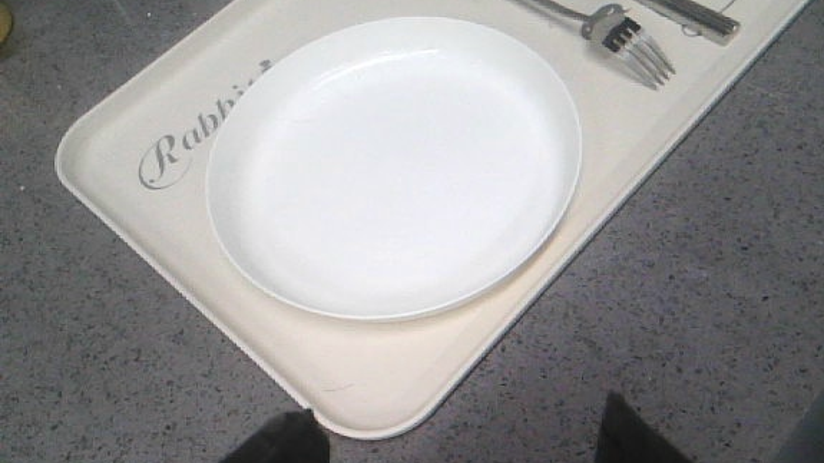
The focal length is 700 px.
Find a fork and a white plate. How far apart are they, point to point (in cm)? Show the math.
Fork: at (609, 29), depth: about 37.8 cm
White plate: at (396, 165), depth: about 36.1 cm
Difference in the image plane: about 13.6 cm
Depth difference = 37.8 - 36.1 = 1.7 cm
Total distance = sqrt(difference in the image plane^2 + depth difference^2) = sqrt(13.6^2 + 1.7^2) = 13.7 cm
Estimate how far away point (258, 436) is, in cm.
10.5
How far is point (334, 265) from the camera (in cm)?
33.6
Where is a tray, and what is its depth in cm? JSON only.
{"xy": [370, 377], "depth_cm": 30.8}
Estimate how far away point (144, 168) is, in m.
0.38
